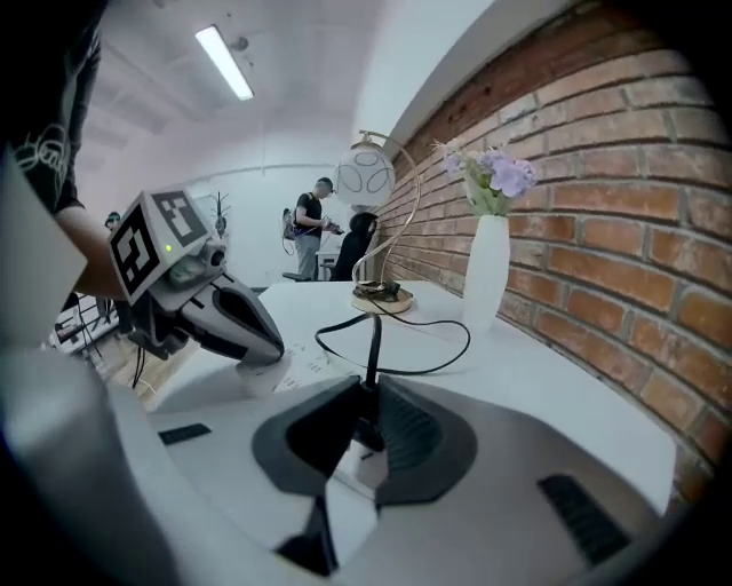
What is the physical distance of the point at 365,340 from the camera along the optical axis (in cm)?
27.7

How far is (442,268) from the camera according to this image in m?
0.60

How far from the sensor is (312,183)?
7.826 feet

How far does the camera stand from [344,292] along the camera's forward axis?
1.732 ft

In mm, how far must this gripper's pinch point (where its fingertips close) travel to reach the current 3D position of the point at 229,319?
130

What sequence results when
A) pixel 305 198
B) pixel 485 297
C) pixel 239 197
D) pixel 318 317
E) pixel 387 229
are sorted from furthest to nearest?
pixel 239 197, pixel 305 198, pixel 387 229, pixel 318 317, pixel 485 297

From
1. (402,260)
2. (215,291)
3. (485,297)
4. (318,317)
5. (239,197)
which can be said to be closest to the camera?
(215,291)

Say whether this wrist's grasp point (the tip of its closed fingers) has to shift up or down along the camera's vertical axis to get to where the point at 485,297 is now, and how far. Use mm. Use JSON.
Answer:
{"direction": "up", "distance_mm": 47}

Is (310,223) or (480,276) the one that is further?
(310,223)

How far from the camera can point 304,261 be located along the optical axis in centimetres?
206.4

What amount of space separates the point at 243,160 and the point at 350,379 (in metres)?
3.56

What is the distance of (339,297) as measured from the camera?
0.49 meters

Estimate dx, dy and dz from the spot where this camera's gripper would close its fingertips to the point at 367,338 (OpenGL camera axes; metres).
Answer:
(0.008, -0.022, -0.177)

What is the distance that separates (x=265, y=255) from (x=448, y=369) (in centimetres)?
302.5

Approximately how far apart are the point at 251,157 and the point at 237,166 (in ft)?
0.90

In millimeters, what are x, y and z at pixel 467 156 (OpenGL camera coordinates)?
(161, 221, -211)

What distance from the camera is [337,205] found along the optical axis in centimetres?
256.2

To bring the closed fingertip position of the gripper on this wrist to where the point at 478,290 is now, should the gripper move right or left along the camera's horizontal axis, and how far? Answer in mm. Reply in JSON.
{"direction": "right", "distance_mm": 202}

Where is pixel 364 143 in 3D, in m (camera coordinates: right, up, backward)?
(-0.006, 0.306, -0.287)

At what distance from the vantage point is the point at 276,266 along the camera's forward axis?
8.643ft

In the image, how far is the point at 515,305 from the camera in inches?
12.51

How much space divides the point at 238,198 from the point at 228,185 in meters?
0.32

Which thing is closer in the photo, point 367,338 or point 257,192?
point 367,338

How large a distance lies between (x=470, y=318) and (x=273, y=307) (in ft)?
1.42

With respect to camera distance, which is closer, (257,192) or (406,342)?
(406,342)

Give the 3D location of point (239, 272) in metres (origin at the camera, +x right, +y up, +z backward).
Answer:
(-2.179, 0.352, -2.544)

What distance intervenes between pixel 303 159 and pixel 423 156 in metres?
2.52
